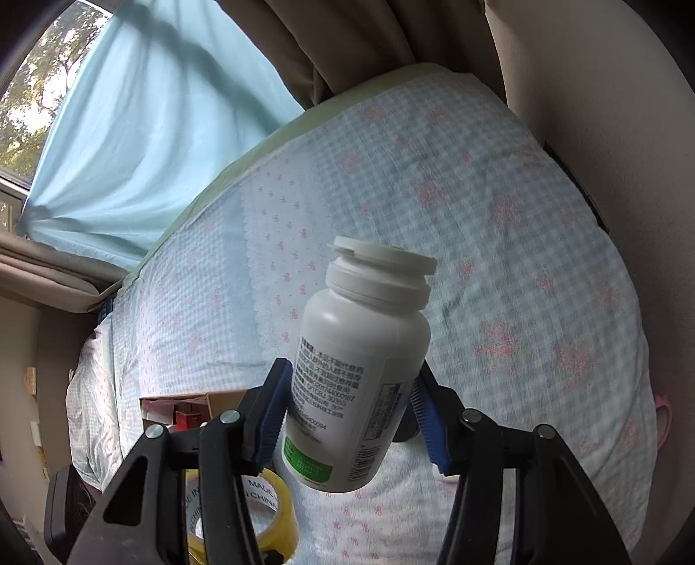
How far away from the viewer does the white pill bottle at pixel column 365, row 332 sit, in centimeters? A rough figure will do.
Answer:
approx. 8 cm
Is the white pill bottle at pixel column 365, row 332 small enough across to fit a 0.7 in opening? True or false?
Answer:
false
